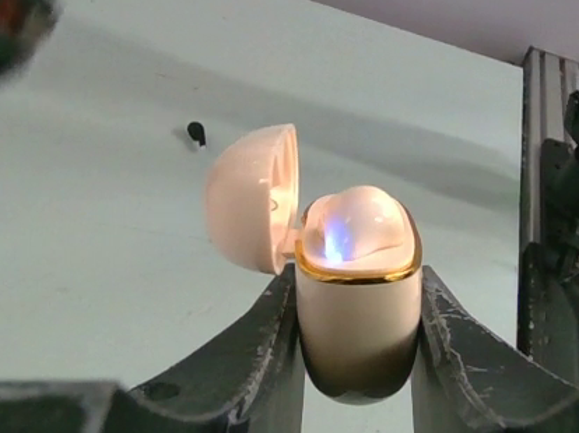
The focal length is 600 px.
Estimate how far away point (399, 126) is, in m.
0.659
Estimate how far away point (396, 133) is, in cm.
65.0
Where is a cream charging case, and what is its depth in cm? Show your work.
Location: (351, 243)
Opposite edges: (244, 137), (410, 366)
Size in pixels = √((410 − 244)² + (366 − 137)²) = 283 px
True size ≈ 4.9 cm
Depth = focal length × true size / size in pixels = 600 × 4.9 / 283 = 10.4 cm
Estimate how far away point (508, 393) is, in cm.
7.4
